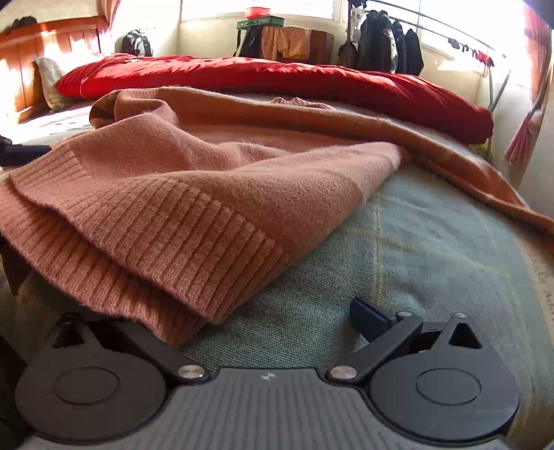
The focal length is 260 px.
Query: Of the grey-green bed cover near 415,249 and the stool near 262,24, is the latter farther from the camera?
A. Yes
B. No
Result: A. Yes
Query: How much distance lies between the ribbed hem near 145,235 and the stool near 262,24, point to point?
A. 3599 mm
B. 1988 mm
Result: B. 1988 mm
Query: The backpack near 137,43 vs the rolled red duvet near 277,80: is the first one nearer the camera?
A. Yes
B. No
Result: B. No
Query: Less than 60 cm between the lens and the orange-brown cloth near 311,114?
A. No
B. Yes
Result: B. Yes
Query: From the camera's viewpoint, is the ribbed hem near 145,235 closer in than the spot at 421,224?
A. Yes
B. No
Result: A. Yes
